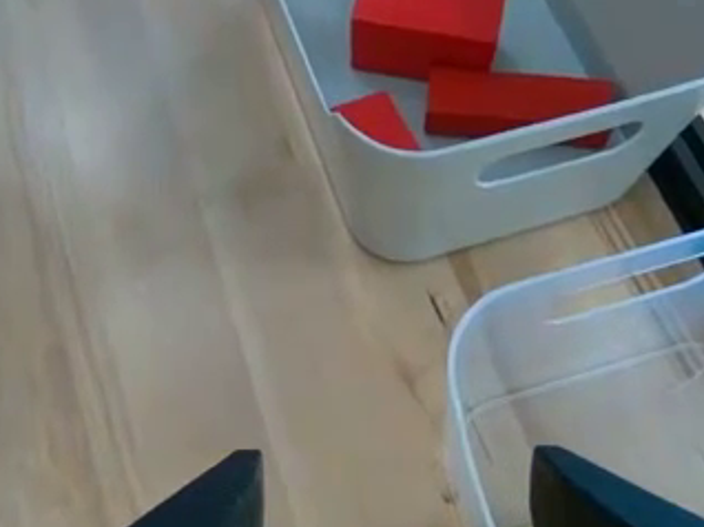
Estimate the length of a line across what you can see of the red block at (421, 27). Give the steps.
True size: about 5.8 cm
Opposite edges: (354, 17), (496, 39)
Size in the image = sqrt((496 - 354)^2 + (39 - 17)^2) = 144 px
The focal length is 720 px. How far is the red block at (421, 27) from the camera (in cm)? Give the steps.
Depth = focal length * true size / size in the image = 720 * 5.8 / 144 = 29.0 cm
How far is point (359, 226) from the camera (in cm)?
27.8
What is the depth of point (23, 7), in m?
0.336
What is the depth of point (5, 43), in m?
0.328
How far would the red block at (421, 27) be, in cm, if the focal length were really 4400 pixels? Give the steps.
Depth = focal length * true size / size in the image = 4400 * 5.8 / 144 = 177.2 cm
